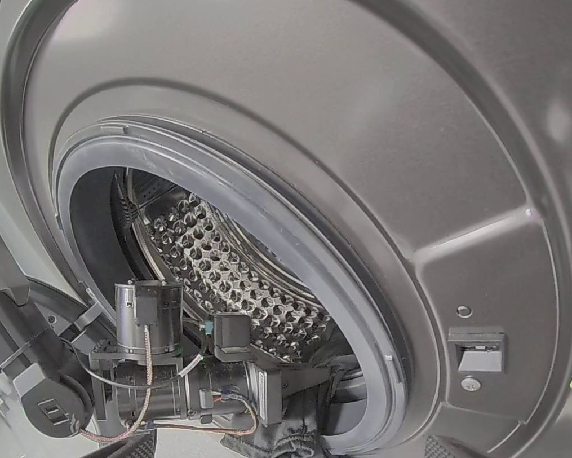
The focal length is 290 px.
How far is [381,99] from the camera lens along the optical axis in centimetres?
7.1

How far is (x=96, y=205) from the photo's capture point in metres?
0.24

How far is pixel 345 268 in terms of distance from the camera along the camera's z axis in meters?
0.10

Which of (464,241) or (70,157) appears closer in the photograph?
(464,241)

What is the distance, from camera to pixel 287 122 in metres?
0.09

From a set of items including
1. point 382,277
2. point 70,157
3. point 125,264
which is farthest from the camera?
point 125,264

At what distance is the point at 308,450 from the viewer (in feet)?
0.66

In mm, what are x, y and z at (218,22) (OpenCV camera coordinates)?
(-19, -61, 79)

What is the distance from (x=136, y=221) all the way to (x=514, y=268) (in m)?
0.33

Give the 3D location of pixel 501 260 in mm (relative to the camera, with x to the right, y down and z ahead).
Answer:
(62, 7, 73)

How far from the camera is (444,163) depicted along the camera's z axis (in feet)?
0.23

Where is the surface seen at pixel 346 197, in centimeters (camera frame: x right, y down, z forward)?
(1.9, -1.1, 9.5)

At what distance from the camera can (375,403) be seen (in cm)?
14.0

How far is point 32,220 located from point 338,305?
1.125 feet

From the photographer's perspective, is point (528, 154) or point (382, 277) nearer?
point (528, 154)

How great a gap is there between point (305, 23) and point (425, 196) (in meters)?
0.06

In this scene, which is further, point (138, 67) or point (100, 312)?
point (100, 312)

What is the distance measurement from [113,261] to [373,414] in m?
0.29

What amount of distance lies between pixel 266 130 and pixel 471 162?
6.2 centimetres

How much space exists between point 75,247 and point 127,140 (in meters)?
0.17

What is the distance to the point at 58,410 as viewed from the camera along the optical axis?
0.517 feet

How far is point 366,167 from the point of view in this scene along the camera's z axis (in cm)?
8.5

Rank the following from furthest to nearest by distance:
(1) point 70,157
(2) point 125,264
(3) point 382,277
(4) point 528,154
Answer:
1. (2) point 125,264
2. (1) point 70,157
3. (3) point 382,277
4. (4) point 528,154
